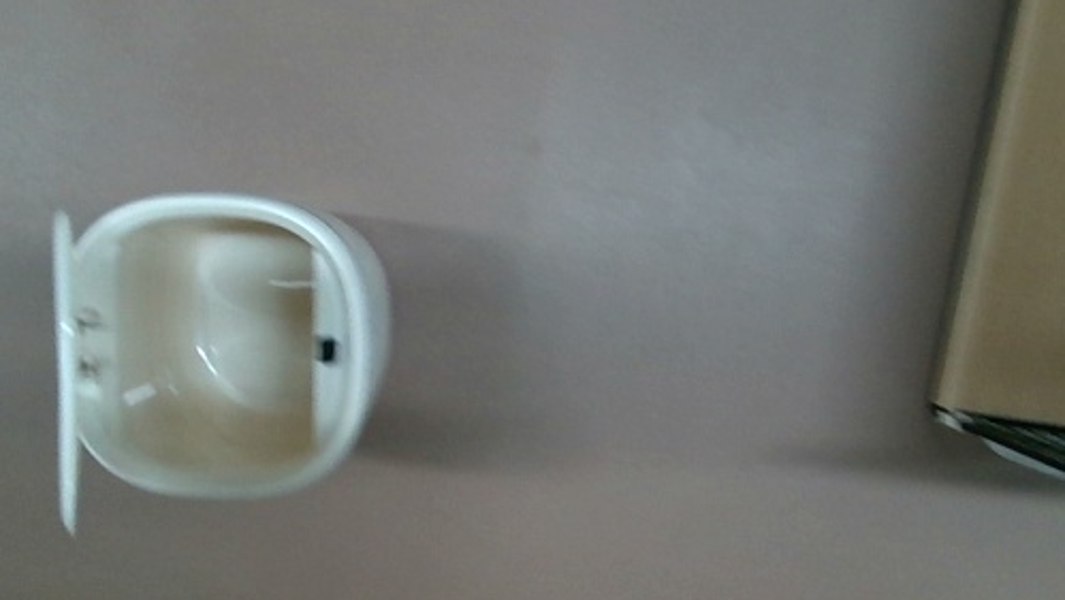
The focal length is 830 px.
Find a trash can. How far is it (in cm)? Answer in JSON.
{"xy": [240, 342], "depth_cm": 46.3}
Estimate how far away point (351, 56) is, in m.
0.46
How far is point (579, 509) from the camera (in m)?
0.49
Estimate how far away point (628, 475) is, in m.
0.49
